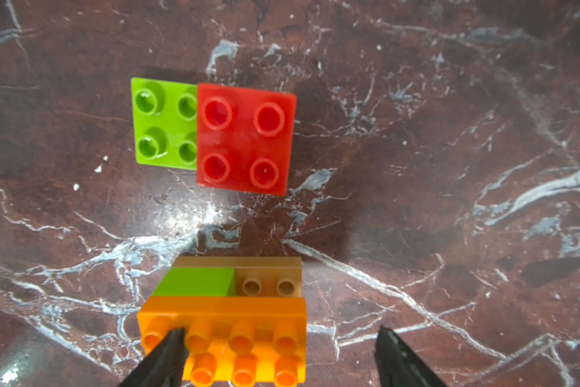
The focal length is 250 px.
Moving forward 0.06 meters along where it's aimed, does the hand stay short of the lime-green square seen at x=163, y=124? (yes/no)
No.
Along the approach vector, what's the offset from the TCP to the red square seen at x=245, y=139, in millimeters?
19 millimeters.
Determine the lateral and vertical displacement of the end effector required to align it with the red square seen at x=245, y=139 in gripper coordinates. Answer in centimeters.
Left 1.2 centimeters and up 6.7 centimeters.
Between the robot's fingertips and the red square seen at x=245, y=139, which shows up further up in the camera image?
The red square seen at x=245, y=139.
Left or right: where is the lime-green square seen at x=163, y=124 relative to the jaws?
Left.
